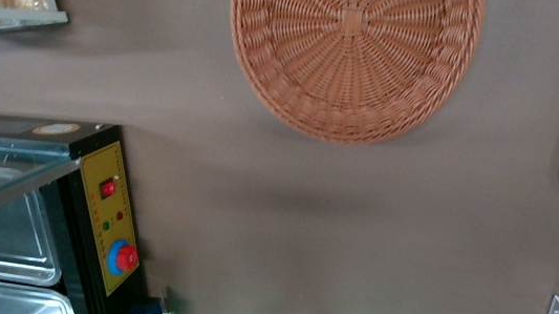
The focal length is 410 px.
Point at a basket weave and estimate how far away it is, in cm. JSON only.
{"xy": [355, 39], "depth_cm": 52.0}
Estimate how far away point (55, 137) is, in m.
0.557
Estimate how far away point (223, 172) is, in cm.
64.1
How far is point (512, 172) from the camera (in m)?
0.563
